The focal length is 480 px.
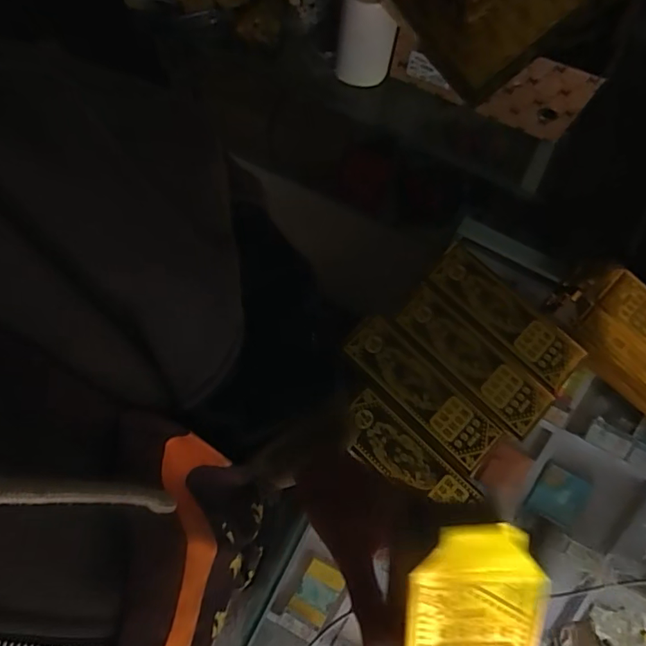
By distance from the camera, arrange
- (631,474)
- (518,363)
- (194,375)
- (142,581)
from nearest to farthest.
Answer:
(142,581) < (194,375) < (518,363) < (631,474)

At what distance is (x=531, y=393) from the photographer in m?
0.522

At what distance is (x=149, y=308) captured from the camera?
10.93 inches

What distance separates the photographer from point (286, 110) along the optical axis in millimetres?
691

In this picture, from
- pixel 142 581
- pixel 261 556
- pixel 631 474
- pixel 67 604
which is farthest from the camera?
pixel 631 474

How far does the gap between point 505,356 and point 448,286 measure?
0.101m

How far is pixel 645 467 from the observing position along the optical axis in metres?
0.600

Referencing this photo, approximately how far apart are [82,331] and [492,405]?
1.374 ft

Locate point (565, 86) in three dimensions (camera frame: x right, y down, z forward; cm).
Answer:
(27.5, -26.9, 54.7)

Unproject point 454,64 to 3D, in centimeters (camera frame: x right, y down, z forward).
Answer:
(13.6, -26.6, 49.7)

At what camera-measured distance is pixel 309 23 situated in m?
0.627

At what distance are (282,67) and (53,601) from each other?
0.661 metres

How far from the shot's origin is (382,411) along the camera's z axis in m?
0.515

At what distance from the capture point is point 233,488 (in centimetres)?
37.5

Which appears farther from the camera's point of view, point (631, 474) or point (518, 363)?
point (631, 474)

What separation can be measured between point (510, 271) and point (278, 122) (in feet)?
1.276

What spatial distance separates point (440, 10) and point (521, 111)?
0.188m

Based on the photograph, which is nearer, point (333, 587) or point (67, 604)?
point (67, 604)

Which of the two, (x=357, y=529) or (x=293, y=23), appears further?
(x=293, y=23)

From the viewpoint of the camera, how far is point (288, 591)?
67.5cm

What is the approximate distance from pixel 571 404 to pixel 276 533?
0.400 m

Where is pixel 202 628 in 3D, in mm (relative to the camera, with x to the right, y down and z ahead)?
(-76, 192, 302)

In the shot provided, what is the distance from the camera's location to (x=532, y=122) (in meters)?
0.615
